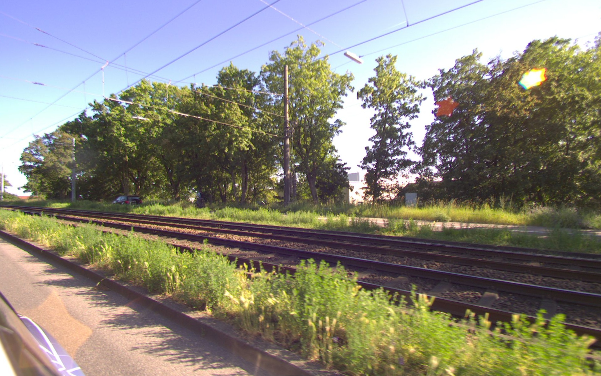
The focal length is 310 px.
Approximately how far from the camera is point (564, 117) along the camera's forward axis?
20958mm

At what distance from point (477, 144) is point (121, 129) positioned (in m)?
36.7

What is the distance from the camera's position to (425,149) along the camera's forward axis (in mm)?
27499

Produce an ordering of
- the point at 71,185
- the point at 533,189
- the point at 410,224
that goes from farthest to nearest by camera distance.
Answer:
the point at 71,185 → the point at 533,189 → the point at 410,224

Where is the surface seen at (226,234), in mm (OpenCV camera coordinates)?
(-2316, 1553, 10474)

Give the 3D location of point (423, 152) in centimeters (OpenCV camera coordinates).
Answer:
(1169, -303, 2853)

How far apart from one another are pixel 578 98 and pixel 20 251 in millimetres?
27591

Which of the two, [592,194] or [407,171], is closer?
[592,194]

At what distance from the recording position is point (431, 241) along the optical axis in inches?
351

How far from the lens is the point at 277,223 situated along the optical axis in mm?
13282

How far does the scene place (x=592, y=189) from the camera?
710 inches

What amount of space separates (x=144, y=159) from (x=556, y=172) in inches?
1900

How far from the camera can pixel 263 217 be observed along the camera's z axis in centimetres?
1451

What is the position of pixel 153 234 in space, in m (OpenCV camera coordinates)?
(-5.22, 1.69, 11.43)

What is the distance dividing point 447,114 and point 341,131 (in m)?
9.44

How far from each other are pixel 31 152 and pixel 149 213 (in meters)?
48.8

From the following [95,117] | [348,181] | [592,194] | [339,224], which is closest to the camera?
[339,224]

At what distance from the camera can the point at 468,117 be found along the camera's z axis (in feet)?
80.0

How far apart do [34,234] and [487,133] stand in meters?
26.1

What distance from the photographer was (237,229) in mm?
13174

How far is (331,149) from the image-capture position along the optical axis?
27.8 metres

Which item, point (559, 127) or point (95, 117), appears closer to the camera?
point (559, 127)

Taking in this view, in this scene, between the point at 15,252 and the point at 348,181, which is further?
the point at 348,181
